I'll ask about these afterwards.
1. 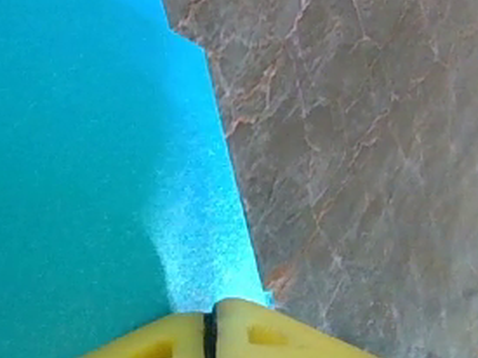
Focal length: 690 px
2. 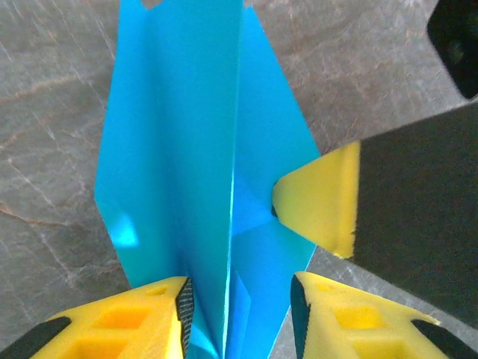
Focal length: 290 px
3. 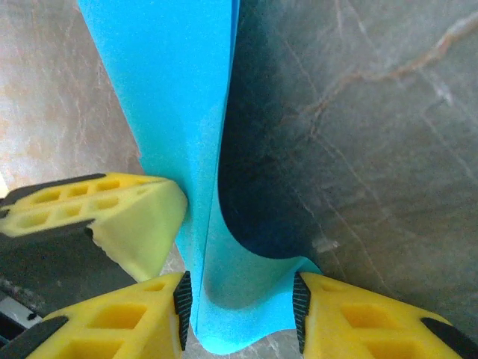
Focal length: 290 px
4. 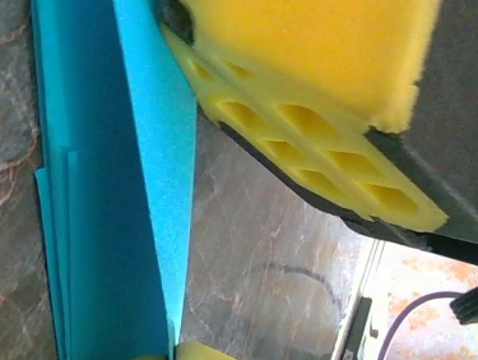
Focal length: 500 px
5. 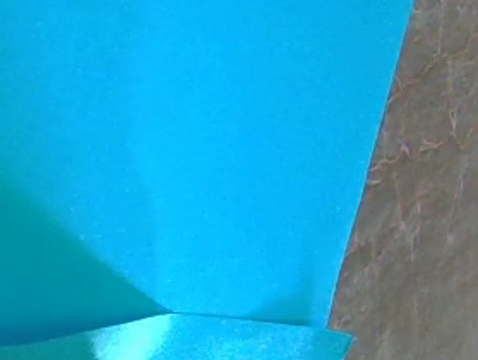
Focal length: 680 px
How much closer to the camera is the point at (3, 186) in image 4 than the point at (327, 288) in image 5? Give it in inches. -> 2.6 in
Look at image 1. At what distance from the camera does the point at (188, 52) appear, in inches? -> 3.6 in
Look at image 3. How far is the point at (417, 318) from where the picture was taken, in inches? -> 2.5 in
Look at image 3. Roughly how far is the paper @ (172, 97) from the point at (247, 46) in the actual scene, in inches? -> 1.5 in
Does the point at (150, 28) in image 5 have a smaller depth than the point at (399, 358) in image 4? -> yes
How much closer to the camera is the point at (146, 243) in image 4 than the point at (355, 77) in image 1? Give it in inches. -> 1.9 in
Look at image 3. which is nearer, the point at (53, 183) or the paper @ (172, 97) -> the paper @ (172, 97)
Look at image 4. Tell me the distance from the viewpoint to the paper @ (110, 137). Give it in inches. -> 3.1 in
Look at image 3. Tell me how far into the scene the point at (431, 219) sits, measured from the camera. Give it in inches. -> 2.5 in
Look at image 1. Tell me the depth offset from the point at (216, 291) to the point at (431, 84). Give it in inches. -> 2.7 in
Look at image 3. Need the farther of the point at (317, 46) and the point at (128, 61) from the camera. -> the point at (128, 61)
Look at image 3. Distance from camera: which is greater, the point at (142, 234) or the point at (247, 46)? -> the point at (142, 234)
